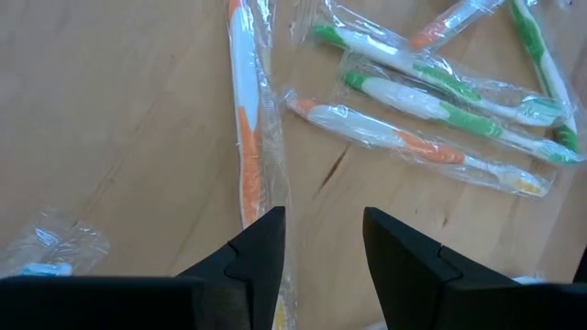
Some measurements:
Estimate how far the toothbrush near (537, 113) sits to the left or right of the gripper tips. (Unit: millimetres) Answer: It comes to 158 mm to the right.
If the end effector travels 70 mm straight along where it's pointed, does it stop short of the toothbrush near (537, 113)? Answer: yes
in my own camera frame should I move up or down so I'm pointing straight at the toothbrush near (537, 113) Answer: Up, toward the toothbrush near (537, 113).
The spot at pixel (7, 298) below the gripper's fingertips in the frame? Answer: Yes.
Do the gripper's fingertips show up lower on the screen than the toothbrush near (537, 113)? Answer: Yes.
